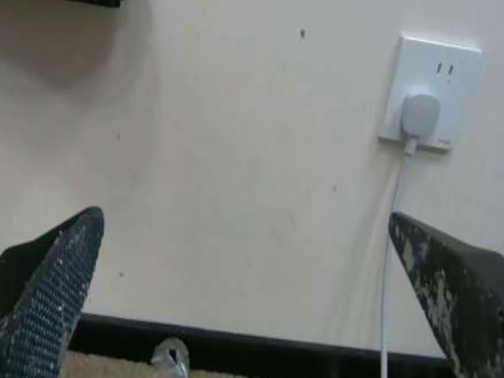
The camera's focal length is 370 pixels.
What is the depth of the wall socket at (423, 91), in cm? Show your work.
Physical size ≈ 11.2 cm
Endpoints: (391, 84), (469, 102)
Apparent size = √((469 − 391)² + (102 − 84)²) = 80 px
Distance = focal length × physical size ÷ apparent size = 370 × 11.2 ÷ 80 = 51.8 cm
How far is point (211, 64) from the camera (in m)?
0.490
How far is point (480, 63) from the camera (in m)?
0.478
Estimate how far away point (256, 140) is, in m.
0.527
